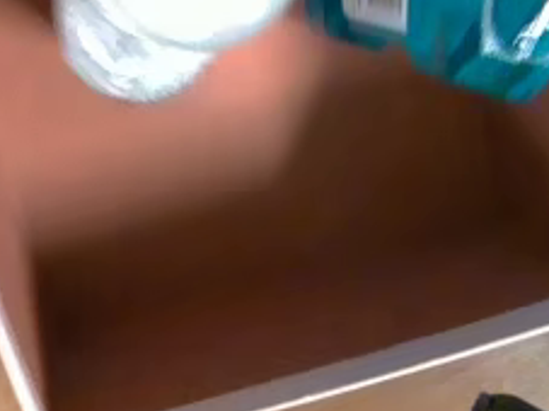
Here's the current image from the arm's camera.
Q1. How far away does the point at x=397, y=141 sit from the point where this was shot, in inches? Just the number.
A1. 12.8

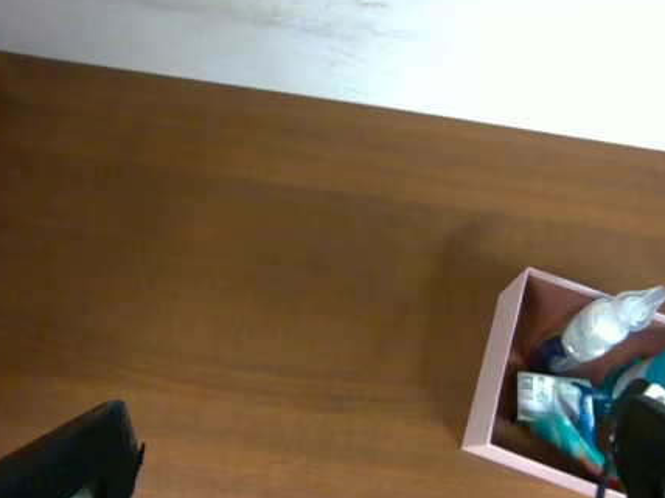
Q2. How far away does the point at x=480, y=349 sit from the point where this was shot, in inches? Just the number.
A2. 22.9

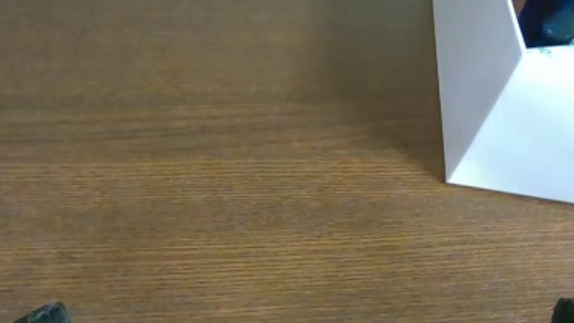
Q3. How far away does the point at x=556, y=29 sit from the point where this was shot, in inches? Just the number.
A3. 12.1

